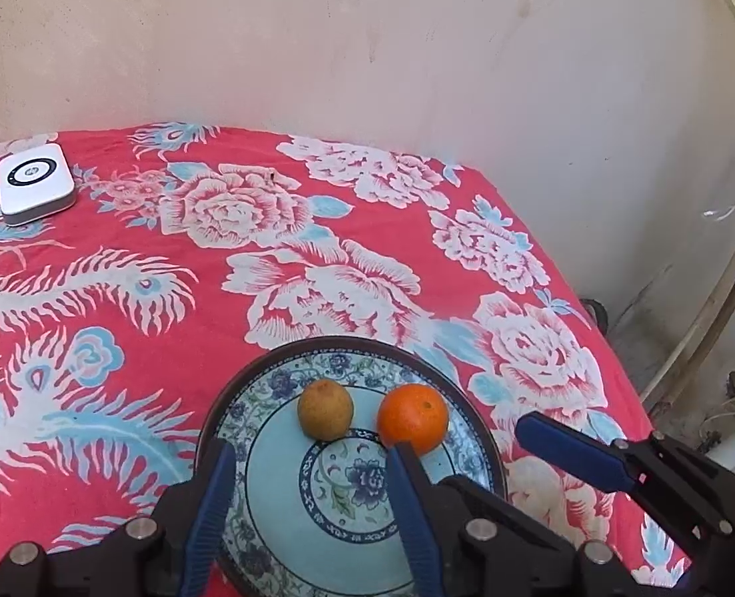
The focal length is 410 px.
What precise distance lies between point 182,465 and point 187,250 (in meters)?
0.140

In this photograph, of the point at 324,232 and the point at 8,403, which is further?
the point at 324,232

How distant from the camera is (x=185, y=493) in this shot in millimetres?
81

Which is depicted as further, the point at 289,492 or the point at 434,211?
the point at 434,211

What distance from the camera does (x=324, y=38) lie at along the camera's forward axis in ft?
1.072

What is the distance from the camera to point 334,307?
24.9cm

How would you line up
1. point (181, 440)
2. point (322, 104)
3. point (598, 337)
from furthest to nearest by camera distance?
point (322, 104) > point (598, 337) > point (181, 440)

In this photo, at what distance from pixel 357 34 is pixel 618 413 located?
1.318ft

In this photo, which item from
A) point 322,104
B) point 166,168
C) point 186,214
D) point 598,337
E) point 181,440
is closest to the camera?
point 181,440

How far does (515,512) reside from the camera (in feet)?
0.359

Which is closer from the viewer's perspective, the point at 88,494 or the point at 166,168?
the point at 88,494

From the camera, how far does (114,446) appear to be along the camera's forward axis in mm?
144

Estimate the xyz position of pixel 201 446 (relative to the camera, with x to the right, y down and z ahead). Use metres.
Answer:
(-0.066, 0.059, 0.145)

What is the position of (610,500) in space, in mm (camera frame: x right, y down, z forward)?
(172, 128, 217)

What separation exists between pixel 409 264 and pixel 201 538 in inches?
10.03

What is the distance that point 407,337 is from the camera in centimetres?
25.2

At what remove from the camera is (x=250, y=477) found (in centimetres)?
15.6

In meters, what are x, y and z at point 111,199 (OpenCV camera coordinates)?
(-0.182, -0.078, 0.250)

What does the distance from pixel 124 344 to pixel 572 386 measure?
0.984ft

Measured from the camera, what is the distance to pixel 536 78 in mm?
417

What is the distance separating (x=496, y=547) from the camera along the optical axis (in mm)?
68

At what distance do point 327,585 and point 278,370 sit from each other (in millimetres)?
103

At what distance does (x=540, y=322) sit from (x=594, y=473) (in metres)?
0.192
